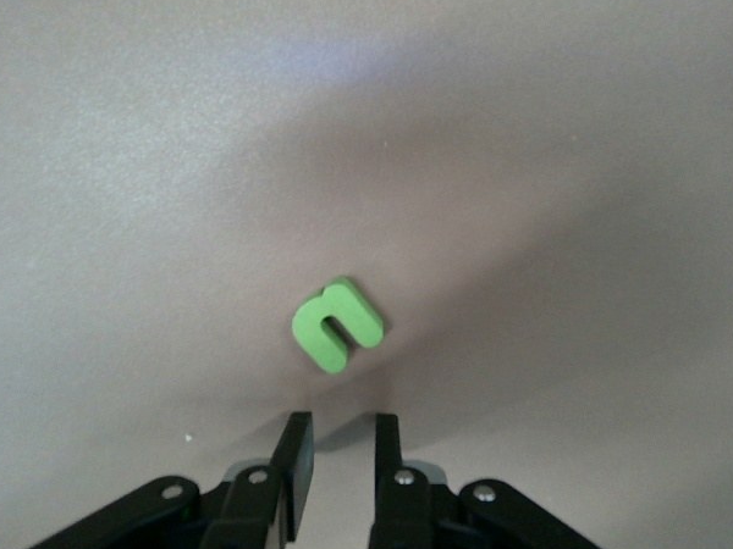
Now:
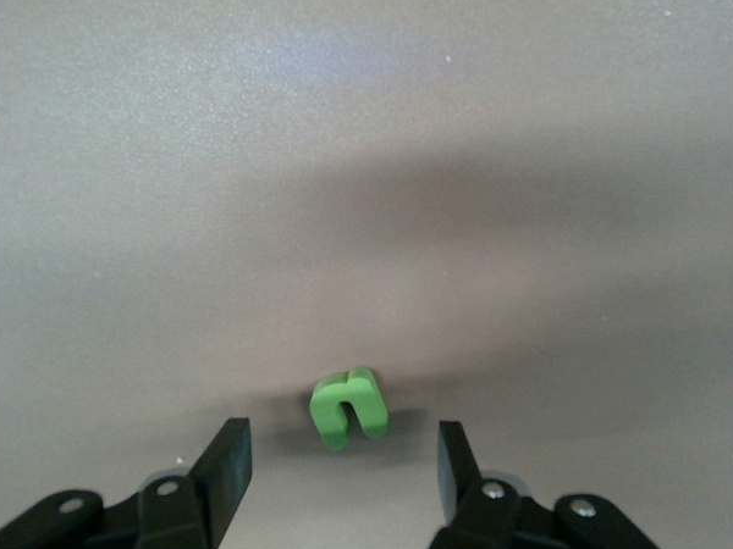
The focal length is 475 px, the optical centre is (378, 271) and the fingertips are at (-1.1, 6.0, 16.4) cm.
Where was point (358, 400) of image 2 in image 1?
[342, 312]
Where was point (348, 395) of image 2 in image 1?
[330, 309]
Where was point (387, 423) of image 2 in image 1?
[385, 331]
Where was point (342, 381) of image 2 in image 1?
[319, 294]
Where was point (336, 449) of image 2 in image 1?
[335, 371]
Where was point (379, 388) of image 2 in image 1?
[362, 295]
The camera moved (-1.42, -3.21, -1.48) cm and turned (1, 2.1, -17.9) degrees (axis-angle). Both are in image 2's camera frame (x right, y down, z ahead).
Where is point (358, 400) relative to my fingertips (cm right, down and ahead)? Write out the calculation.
Same point in image 1: (342, 312)
Lens distortion: small
With the camera's turn undone = (342, 312) rotated by (-1, -2.1, 17.9) degrees = (312, 305)
Parallax in y = 305 - 400 = -95 px
Pixels from centre = 305 - 271 = 34 px
Depth = (focal length * move down - pixels from centre * move ahead) / parallax = (475 * (-3.21) - 34 * (-1.48)) / (-95) = (-1524.75 - (-50.32)) / (-95) = -1474.43 / (-95) = 15.5 cm
Right of the camera = (x - centre x) * depth / focal length = (358 - 378) * 15.5 / 475 = -0.7 cm
Down from the camera = (y - centre y) * depth / focal length = (400 - 271) * 15.5 / 475 = 4.2 cm
Offset = (right, down, depth) - fingertips = (-0.7, 4.2, 15.5) - (-1.1, 6.0, 16.4) = (0.4, -1.8, -0.9) cm
If I closed now, would that point be between the fingertips? no
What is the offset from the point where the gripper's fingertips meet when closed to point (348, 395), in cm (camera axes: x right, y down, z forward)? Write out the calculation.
Same point in image 1: (330, 309)
Lens distortion: small
With the camera's turn undone = (330, 309) rotated by (-1, -2.1, 17.9) degrees = (302, 298)
Parallax in y = 298 - 395 = -97 px
Pixels from centre = 298 - 271 = 27 px
Depth = (focal length * move down - pixels from centre * move ahead) / parallax = (475 * (-3.21) - 27 * (-1.48)) / (-97) = (-1524.75 - (-39.96)) / (-97) = -1484.79 / (-97) = 15.3 cm
Right of the camera = (x - centre x) * depth / focal length = (348 - 378) * 15.3 / 475 = -1.0 cm
Down from the camera = (y - centre y) * depth / focal length = (395 - 271) * 15.3 / 475 = 4.0 cm
Offset = (right, down, depth) - fingertips = (-1.0, 4.0, 15.3) - (-1.1, 6.0, 16.4) = (0.1, -2.0, -1.1) cm
If I closed now, would that point be between the fingertips? no
